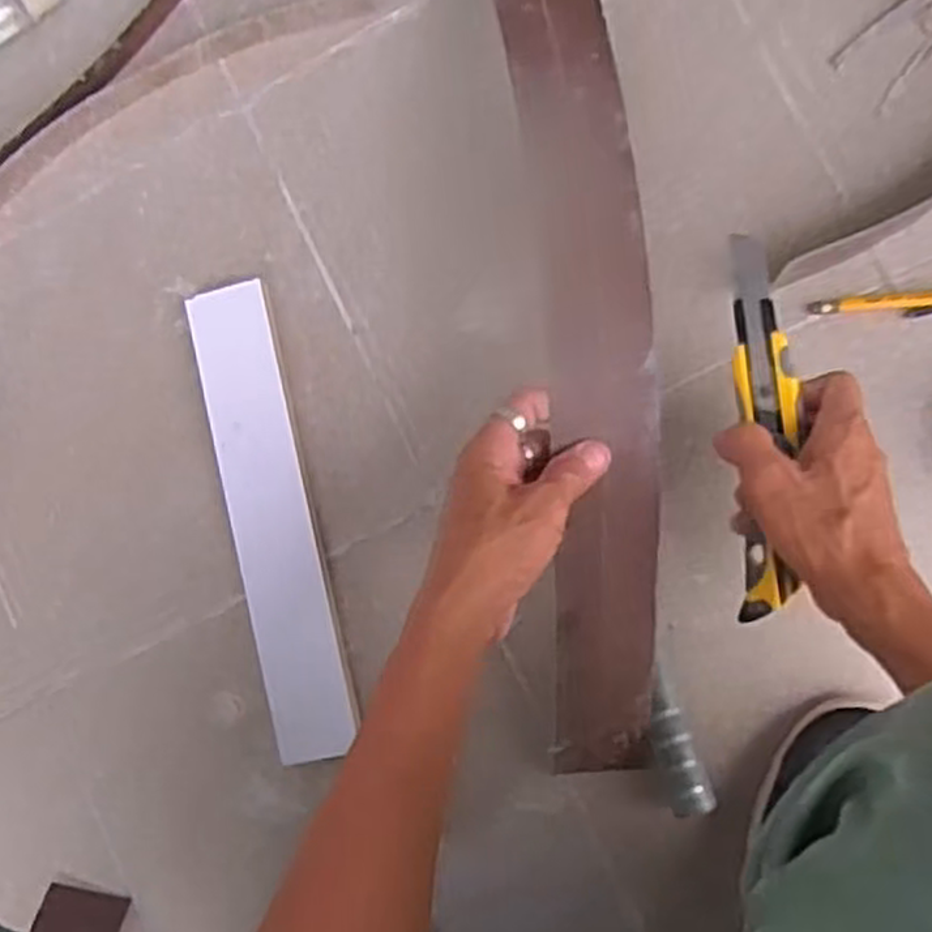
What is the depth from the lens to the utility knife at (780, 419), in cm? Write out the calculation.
Edge pixels: (759, 243), (771, 616)
Real size parallel to the image plane ≈ 19.8 cm
Size in pixels = √((771 - 759)² + (616 - 243)²) = 373 px
Focal length ≈ 950 px
Distance from the camera = focal length × real size / size in pixels = 950 × 19.8 / 373 = 50.4 cm
